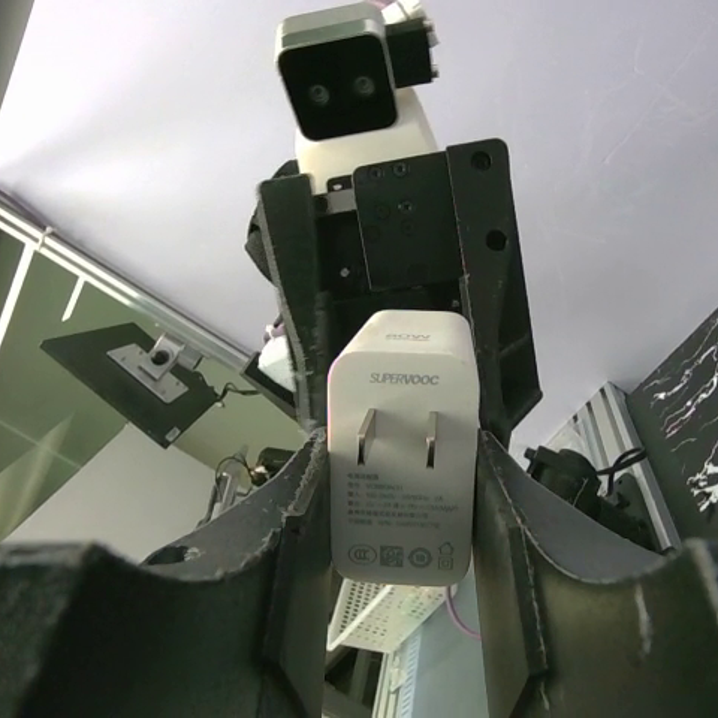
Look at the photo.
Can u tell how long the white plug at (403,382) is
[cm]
6.6 centimeters
